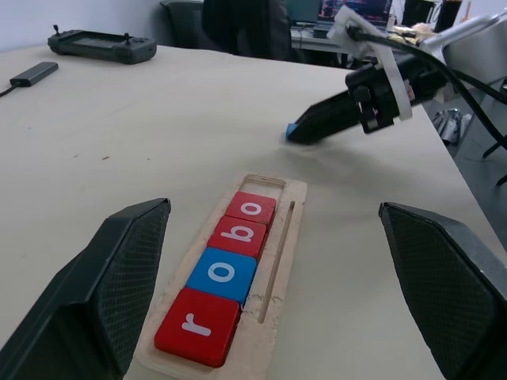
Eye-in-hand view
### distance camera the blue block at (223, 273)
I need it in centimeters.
16.5 cm

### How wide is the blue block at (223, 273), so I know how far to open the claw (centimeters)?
3.1 cm

